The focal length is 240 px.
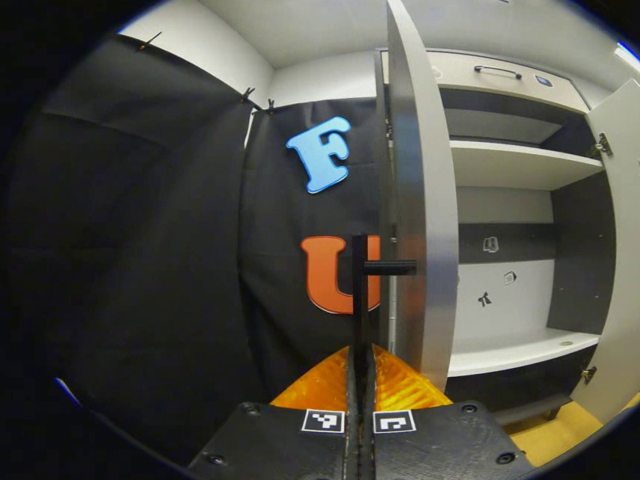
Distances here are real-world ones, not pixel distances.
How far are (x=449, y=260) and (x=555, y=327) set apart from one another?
0.69 metres

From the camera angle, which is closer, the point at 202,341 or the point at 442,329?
the point at 442,329

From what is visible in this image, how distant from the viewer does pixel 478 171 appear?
1.297 ft

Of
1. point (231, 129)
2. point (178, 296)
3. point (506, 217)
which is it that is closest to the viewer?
point (506, 217)

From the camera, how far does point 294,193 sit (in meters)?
0.87

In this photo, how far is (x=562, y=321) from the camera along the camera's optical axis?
346 millimetres

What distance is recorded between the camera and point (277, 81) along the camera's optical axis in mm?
1478

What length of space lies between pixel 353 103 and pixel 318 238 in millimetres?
657

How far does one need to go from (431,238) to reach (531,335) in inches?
25.22

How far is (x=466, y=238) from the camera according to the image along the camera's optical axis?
1.702 feet

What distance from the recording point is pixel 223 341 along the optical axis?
65.9 cm

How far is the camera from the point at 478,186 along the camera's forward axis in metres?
0.51

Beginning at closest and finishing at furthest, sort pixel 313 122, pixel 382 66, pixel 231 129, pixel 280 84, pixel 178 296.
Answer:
pixel 382 66
pixel 178 296
pixel 231 129
pixel 313 122
pixel 280 84

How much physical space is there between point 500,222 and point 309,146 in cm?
72.8

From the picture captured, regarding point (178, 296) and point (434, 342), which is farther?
point (178, 296)

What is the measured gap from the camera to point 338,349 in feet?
2.44

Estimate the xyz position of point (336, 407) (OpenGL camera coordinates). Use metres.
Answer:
(0.002, -0.076, -0.073)

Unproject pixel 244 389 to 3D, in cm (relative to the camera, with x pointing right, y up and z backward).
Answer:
(-30.2, -58.7, -66.8)

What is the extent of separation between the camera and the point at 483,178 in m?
0.43

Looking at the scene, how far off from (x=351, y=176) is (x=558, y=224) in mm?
701

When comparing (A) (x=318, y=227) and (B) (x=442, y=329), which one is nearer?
(B) (x=442, y=329)

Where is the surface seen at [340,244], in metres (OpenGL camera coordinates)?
(0.067, -0.015, -0.782)

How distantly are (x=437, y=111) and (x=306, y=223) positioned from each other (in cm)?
74.2
